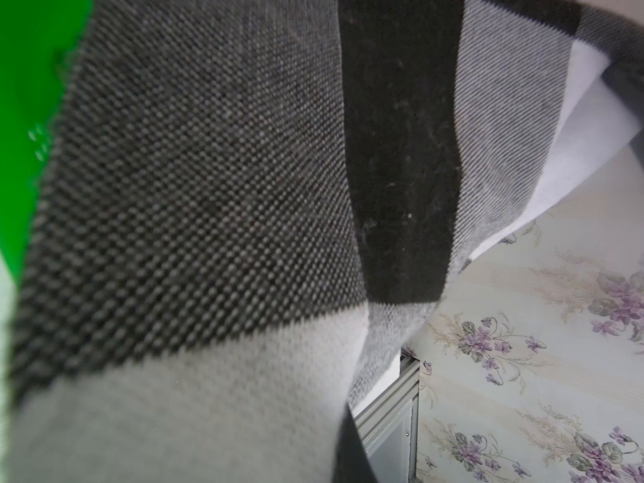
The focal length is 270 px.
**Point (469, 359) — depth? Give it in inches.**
20.1

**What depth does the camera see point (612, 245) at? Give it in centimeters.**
35.4

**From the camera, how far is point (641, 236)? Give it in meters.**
0.335

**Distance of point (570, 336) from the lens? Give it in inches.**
15.8

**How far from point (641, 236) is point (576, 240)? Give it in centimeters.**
5.9

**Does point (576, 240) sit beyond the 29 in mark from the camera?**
No

